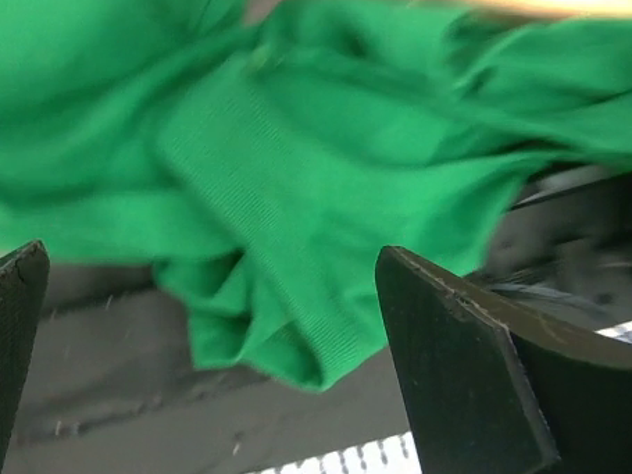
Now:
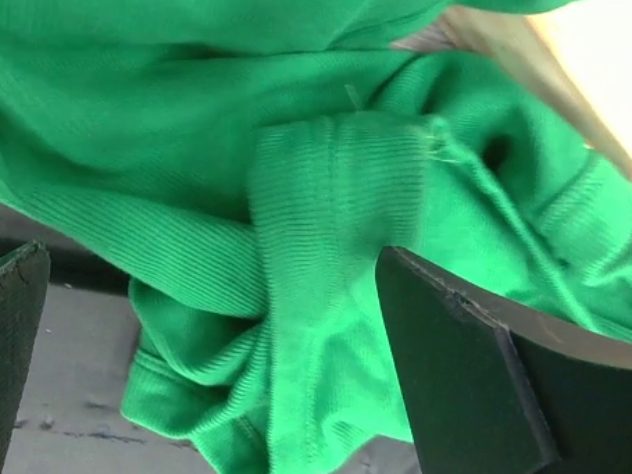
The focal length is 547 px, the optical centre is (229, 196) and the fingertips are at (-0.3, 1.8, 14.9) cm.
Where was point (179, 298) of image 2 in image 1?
[175, 253]
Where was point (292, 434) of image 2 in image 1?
[323, 320]
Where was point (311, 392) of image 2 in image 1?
[323, 285]
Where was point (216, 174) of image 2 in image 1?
[149, 157]
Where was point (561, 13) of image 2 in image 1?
out of view
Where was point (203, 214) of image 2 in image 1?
[158, 188]
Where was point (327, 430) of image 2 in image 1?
[352, 306]
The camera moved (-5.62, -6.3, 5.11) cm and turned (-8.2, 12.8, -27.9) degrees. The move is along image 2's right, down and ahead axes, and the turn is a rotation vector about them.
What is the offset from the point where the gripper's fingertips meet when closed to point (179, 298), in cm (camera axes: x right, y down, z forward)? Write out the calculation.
Match in image 1: (175, 253)
Lens distortion: small
Without the rotation = (175, 253) rotated by (8.2, -12.8, 27.9) degrees = (49, 114)
Shift in y = 114 - 298 = -184 px
Pixels from centre = 114 - 196 = -82 px
Depth = (focal length · move down - pixels from centre · move ahead) / shift = (547 · (-6.3) - (-82) · 5.11) / (-184) = (-3446.1 - (-419.02)) / (-184) = -3027.08 / (-184) = 16.5 cm
Right of the camera = (x - centre x) · depth / focal length = (179 - 229) · 16.5 / 547 = -1.5 cm
Down from the camera = (y - centre y) · depth / focal length = (298 - 196) · 16.5 / 547 = 3.1 cm
Offset = (right, down, depth) - fingertips = (-1.5, 3.1, 16.5) - (-0.3, 1.8, 14.9) = (-1.2, 1.3, 1.6) cm
If I closed now, would that point be between the fingertips? no
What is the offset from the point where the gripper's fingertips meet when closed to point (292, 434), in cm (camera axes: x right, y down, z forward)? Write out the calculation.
Match in image 1: (323, 320)
Lens distortion: small
Without the rotation = (323, 320) rotated by (8.2, -12.8, 27.9) degrees = (155, 242)
Shift in y = 242 - 434 = -192 px
Pixels from centre = 242 - 196 = 46 px
Depth = (focal length · move down - pixels from centre · move ahead) / shift = (547 · (-6.3) - 46 · 5.11) / (-192) = (-3446.1 - 235.06) / (-192) = -3681.16 / (-192) = 19.2 cm
Right of the camera = (x - centre x) · depth / focal length = (292 - 229) · 19.2 / 547 = 2.2 cm
Down from the camera = (y - centre y) · depth / focal length = (434 - 196) · 19.2 / 547 = 8.4 cm
Offset = (right, down, depth) - fingertips = (2.2, 8.4, 19.2) - (-0.3, 1.8, 14.9) = (2.5, 6.6, 4.3) cm
If I closed now, would that point be between the fingertips? no
